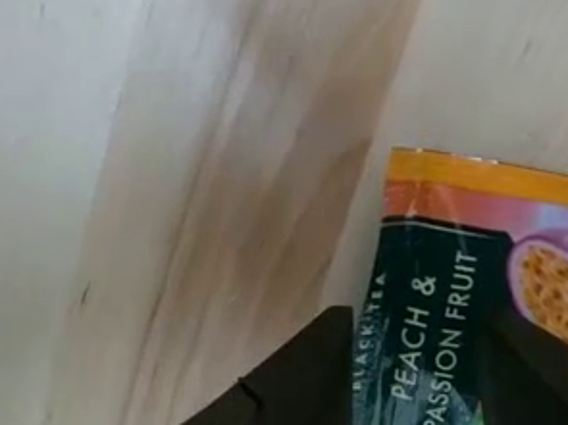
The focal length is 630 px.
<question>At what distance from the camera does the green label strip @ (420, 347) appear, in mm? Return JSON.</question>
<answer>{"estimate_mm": 101}</answer>
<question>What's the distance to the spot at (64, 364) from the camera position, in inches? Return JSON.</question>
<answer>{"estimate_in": 4.7}</answer>
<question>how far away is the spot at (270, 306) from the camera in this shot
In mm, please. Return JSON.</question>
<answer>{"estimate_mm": 112}</answer>
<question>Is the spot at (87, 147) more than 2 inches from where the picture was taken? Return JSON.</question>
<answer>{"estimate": true}</answer>
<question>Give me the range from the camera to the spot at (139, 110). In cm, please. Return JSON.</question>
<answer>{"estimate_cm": 10.8}</answer>
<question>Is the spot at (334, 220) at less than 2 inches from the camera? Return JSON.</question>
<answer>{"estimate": false}</answer>
